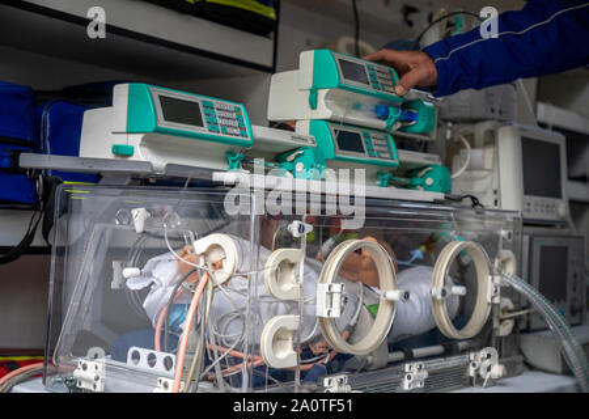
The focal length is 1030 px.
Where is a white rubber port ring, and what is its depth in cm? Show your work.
Pixel: (382, 304)
Edge pixels: (359, 354), (363, 240)
Size in the image = √((363 − 359)² + (354 − 240)²) = 114 px
Actual size ≈ 18.1 cm
Depth = focal length × actual size / size in the image = 1030 × 18.1 / 114 = 163.5 cm
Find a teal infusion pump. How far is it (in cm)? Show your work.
Pixel: (165, 128)
Edge pixels: (83, 126), (250, 130)
Size in the image = √((250 − 83)² + (130 − 126)²) = 167 px
Actual size ≈ 26.1 cm
Depth = focal length × actual size / size in the image = 1030 × 26.1 / 167 = 161.0 cm
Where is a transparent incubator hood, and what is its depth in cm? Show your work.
Pixel: (261, 292)
Edge pixels: (53, 296), (516, 269)
Size in the image = √((516 − 53)² + (296 − 269)²) = 464 px
Actual size ≈ 71.4 cm
Depth = focal length × actual size / size in the image = 1030 × 71.4 / 464 = 158.5 cm
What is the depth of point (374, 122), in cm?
190.1
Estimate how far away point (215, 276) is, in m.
1.48
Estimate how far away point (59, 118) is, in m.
1.76
